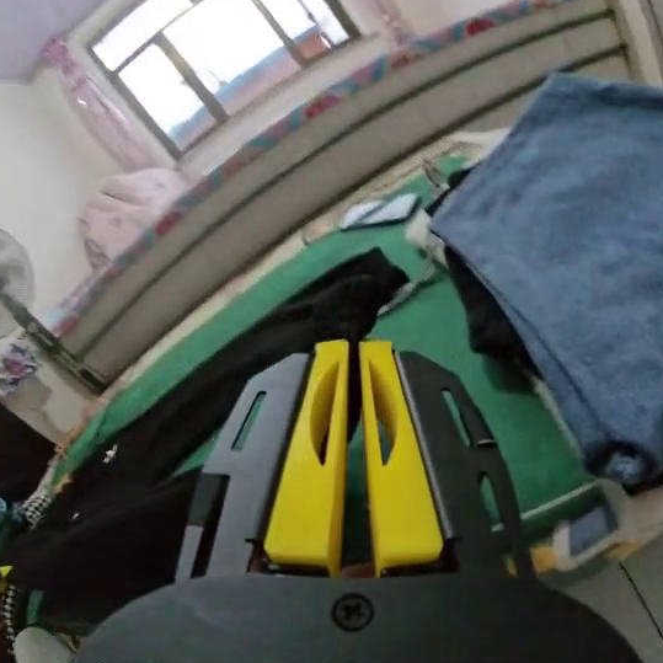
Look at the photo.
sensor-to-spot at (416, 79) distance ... 127.3 centimeters
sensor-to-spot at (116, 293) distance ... 164.1 centimeters
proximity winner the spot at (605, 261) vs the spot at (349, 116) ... The spot at (605, 261)
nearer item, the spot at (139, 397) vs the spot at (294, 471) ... The spot at (294, 471)
